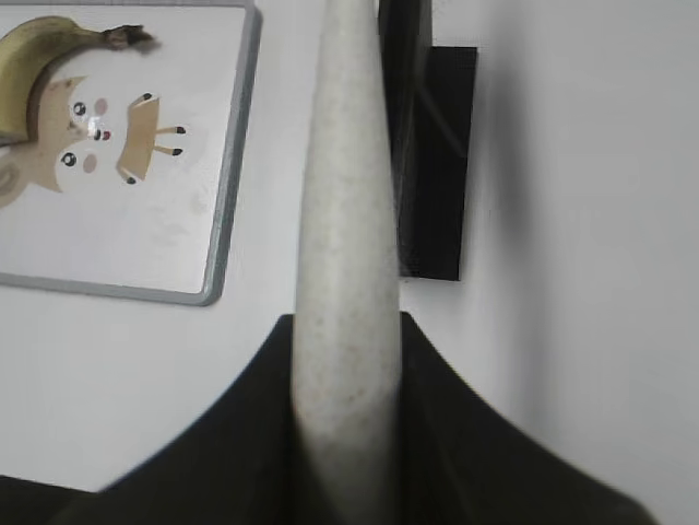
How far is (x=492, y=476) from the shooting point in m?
0.063

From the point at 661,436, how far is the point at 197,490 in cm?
33.2

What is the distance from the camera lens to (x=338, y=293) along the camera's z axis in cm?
8.9

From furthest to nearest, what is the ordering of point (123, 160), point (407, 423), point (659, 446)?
point (123, 160) → point (659, 446) → point (407, 423)

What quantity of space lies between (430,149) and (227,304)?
6.77 inches

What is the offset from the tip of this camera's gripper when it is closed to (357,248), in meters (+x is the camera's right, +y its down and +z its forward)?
(0.002, -0.024, -0.029)

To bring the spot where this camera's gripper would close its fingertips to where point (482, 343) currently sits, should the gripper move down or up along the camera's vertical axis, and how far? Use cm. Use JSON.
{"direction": "down", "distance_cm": 3.8}

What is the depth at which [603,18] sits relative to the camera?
0.356 metres

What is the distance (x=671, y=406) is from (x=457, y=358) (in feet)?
0.407

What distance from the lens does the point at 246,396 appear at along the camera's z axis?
0.275 ft

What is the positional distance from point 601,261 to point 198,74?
30.4 centimetres

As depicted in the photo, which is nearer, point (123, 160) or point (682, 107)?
point (682, 107)

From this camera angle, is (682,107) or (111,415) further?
(111,415)

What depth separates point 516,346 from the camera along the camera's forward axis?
1.096 ft

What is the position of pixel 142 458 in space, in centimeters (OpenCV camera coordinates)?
(-14.0, 14.5, 36.3)

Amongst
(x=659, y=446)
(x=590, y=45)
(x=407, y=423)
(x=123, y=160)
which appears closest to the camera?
(x=407, y=423)

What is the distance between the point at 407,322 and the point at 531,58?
30.5 cm

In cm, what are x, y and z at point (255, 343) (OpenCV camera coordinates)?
(-6.5, 6.9, 36.2)

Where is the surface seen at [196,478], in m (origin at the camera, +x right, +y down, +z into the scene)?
(-0.018, 0.028, 0.063)

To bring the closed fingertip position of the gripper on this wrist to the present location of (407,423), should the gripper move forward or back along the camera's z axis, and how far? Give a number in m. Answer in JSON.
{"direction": "back", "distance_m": 0.035}

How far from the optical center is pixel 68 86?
41.1 centimetres

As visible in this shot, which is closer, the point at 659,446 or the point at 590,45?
the point at 659,446

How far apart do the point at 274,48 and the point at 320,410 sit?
1.171 ft

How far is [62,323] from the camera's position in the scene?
1.270 feet

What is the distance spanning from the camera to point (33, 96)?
415 mm

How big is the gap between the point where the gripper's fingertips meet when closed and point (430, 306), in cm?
23.2

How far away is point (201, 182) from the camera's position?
1.249 feet
